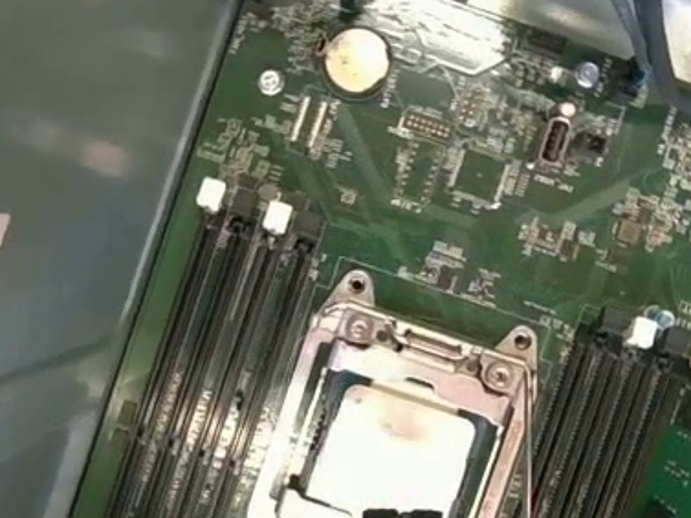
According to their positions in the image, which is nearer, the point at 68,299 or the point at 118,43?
the point at 118,43

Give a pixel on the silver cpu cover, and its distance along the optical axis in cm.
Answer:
[416, 343], 22.6 cm

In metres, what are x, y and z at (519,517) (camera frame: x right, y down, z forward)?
(0.056, 0.083, 0.231)

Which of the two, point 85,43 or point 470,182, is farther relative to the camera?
point 470,182

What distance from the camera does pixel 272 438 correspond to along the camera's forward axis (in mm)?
230

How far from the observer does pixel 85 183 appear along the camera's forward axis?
160 mm

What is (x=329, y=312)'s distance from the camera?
9.02 inches

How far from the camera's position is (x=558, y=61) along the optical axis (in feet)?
0.759

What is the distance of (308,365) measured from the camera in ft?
0.755

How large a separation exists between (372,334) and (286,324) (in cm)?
2.7

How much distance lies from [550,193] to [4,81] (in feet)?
0.551

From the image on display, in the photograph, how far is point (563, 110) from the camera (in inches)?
8.64

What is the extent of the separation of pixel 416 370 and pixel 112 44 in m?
0.129

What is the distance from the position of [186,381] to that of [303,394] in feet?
0.120

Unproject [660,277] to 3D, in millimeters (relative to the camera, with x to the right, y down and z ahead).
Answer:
(102, 6, 232)

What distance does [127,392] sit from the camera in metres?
0.231

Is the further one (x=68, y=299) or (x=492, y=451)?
(x=492, y=451)

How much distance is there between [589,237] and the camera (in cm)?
23.2
